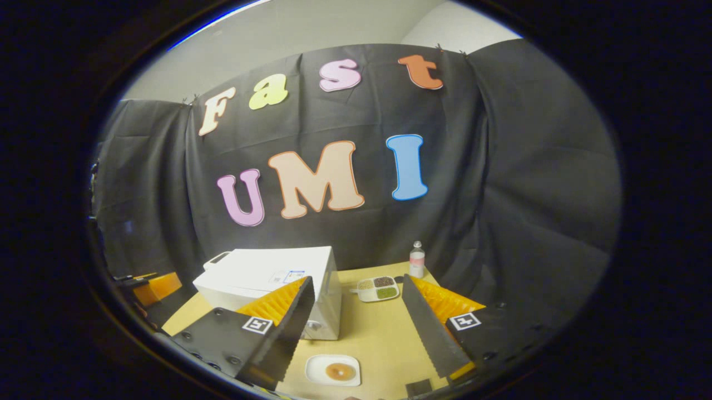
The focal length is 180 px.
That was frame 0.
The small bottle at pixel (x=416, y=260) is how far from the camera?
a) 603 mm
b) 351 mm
a
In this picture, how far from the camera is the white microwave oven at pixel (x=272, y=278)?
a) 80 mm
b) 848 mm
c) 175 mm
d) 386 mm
d
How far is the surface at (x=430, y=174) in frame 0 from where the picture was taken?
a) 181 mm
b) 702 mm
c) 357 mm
b
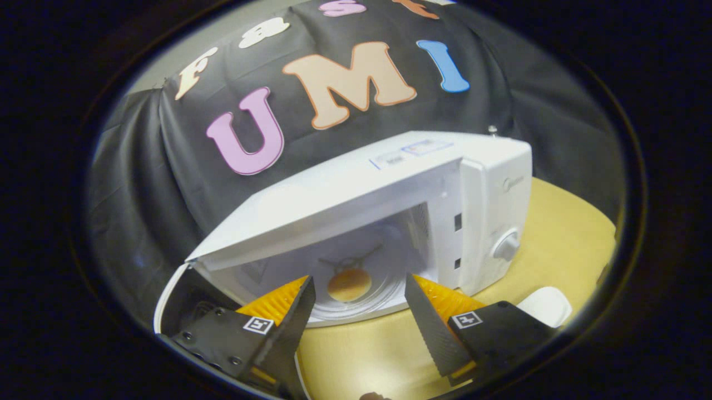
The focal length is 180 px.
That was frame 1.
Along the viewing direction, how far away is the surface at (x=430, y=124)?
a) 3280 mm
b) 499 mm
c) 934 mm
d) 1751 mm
b
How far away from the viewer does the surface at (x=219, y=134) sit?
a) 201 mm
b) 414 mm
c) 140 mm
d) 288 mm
b
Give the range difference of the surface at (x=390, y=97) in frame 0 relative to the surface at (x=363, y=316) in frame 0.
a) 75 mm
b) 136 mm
b
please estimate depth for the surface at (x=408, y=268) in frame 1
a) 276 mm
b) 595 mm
a
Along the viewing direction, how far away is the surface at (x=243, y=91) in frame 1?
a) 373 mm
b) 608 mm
a
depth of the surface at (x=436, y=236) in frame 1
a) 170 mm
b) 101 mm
a
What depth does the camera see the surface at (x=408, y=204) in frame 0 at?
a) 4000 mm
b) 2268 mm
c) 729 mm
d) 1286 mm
c
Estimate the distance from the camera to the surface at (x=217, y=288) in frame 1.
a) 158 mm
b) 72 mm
a
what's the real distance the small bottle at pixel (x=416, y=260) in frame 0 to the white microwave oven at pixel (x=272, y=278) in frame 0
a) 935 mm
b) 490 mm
b
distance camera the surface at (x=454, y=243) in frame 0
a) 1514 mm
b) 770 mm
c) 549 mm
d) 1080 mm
b
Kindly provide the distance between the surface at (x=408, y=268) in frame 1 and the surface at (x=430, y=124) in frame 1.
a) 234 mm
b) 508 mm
b
